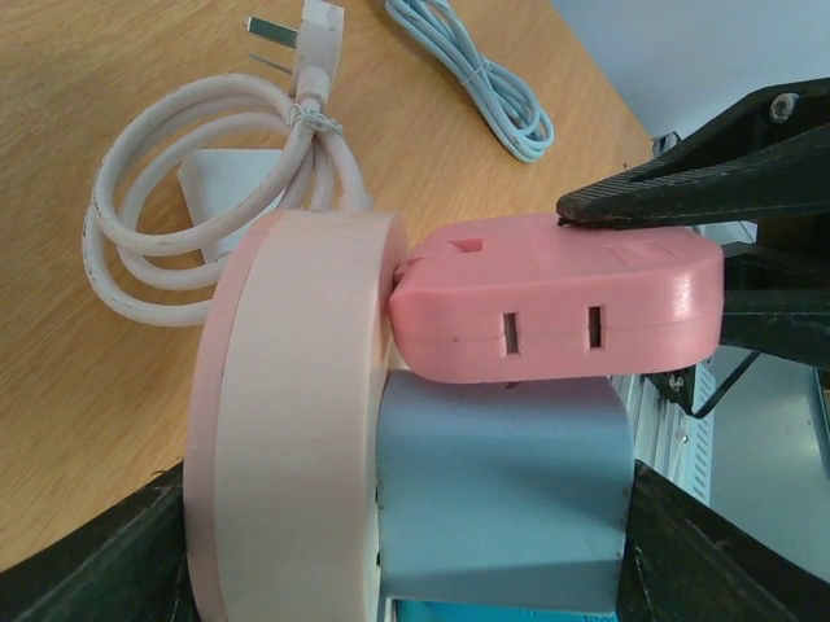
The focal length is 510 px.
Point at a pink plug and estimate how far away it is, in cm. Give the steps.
Location: (558, 305)
Opposite edges: (389, 305), (723, 286)
Size in pixels = √((723 - 389)² + (305 - 286)²) = 335 px
True size ≈ 5.6 cm
Depth = focal length · true size / size in pixels = 510 · 5.6 / 335 = 8.5 cm
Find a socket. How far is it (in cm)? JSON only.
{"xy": [292, 415], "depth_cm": 7.6}
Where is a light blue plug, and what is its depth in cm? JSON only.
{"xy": [499, 486], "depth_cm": 8.3}
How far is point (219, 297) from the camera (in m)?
0.086
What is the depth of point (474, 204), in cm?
38.4
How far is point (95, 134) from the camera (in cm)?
23.0
